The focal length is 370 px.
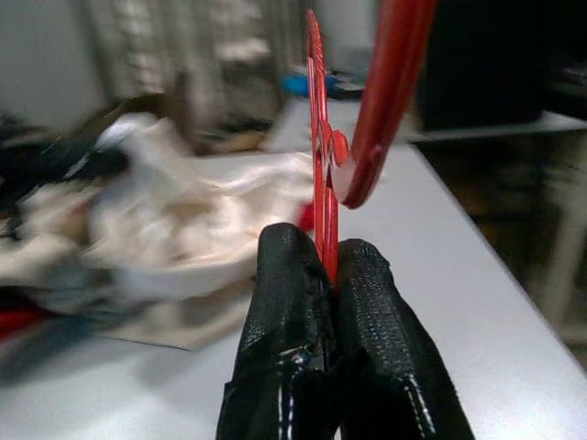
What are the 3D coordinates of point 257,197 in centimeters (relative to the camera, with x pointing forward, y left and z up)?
(37.7, 4.0, 1.8)

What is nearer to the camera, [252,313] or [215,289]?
[252,313]

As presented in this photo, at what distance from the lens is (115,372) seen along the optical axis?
27.1cm

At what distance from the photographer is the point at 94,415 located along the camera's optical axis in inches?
9.56

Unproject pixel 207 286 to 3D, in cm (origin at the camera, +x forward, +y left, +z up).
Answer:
(28.6, 6.8, -5.5)

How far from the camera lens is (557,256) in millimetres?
1025

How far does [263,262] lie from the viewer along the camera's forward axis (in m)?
0.07

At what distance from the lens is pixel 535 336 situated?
0.897 ft

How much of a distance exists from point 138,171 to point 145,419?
0.17 m

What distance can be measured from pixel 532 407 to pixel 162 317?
0.26 meters

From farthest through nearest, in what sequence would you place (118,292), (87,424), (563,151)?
(563,151) → (118,292) → (87,424)

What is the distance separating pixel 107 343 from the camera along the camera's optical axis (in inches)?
11.62

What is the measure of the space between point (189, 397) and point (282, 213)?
0.621 feet

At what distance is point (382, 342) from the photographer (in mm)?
58

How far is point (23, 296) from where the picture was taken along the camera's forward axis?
27.5cm

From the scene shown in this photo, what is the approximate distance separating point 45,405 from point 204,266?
0.14m

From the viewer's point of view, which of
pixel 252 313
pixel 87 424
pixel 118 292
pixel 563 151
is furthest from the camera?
pixel 563 151

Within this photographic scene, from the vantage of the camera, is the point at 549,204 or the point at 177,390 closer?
the point at 177,390

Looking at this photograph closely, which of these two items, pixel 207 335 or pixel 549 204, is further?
pixel 549 204

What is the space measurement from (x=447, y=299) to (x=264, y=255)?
282mm

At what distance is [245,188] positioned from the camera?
37.7cm

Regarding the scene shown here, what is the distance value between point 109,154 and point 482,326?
12.16 inches

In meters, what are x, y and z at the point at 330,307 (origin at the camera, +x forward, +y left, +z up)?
(0.067, -0.006, -0.017)
